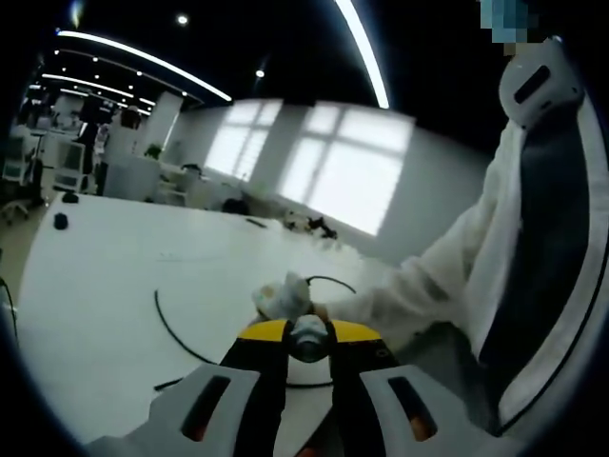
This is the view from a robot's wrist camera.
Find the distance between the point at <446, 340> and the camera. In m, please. 0.240 m
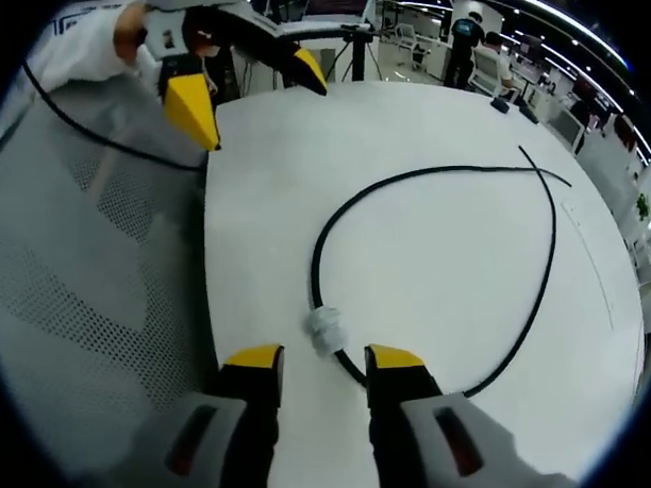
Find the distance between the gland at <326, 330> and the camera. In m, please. 0.145 m
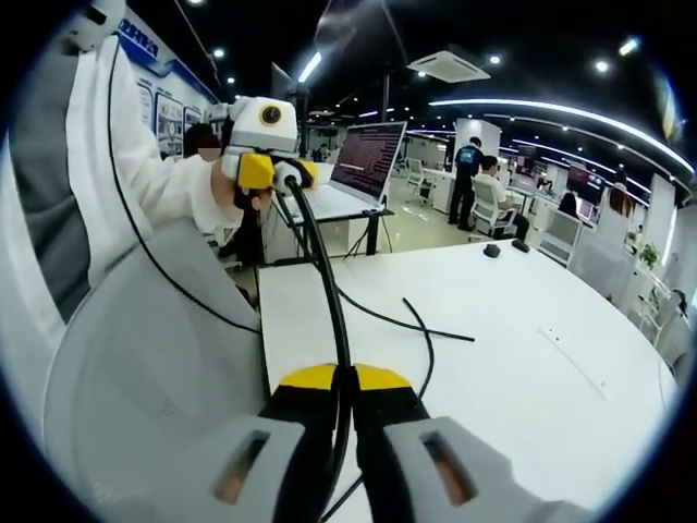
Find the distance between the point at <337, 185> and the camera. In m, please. 0.776 m
